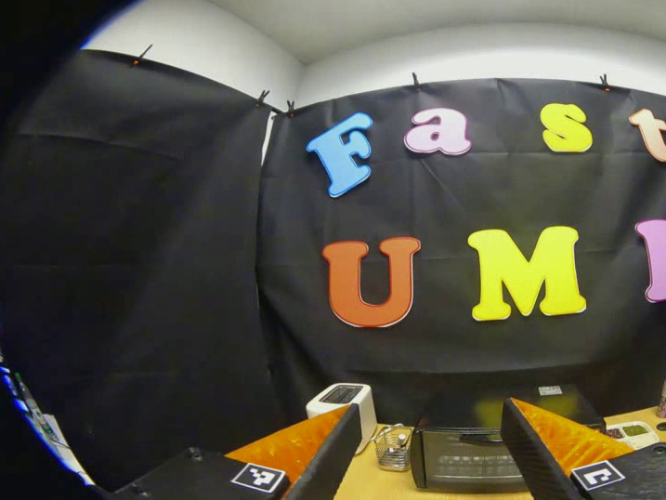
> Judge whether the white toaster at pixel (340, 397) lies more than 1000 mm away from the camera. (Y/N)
N
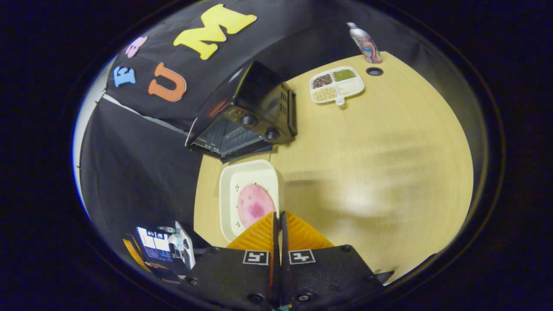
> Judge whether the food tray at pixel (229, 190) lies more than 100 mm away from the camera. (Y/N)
Y
